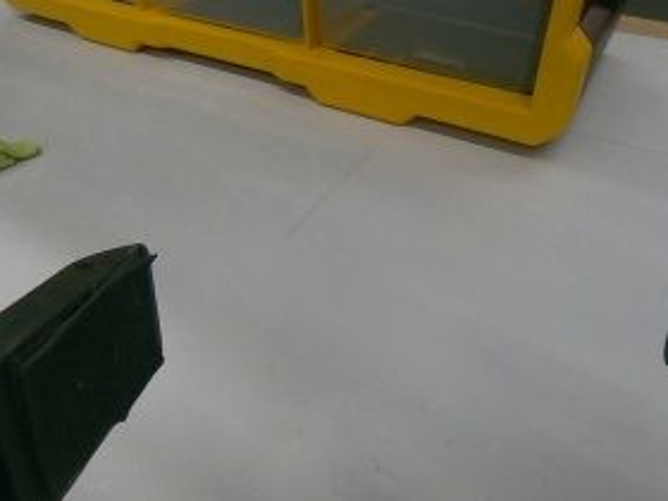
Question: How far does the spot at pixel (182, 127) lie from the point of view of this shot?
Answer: The depth is 26.8 cm.

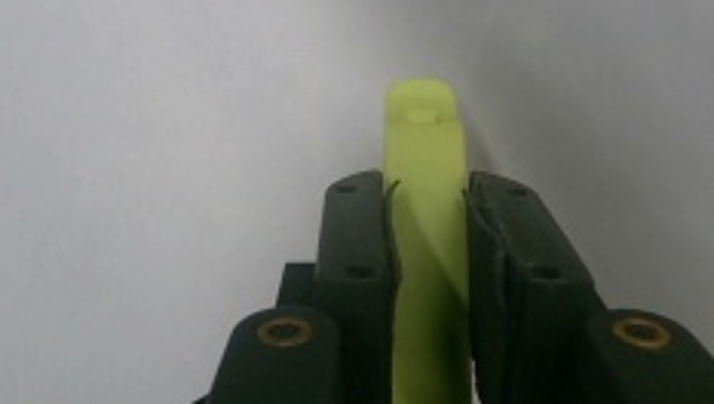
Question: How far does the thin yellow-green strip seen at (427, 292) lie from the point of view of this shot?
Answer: The depth is 9.3 cm.

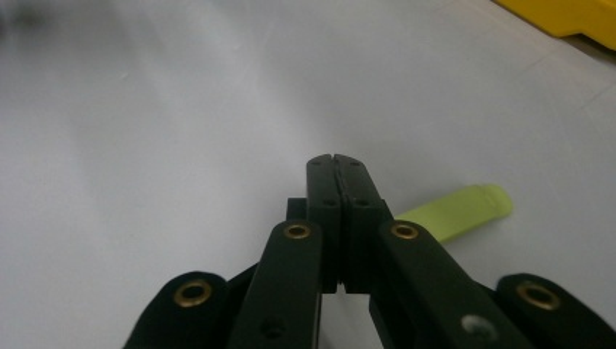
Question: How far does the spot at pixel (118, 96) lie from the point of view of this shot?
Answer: The depth is 14.2 cm.

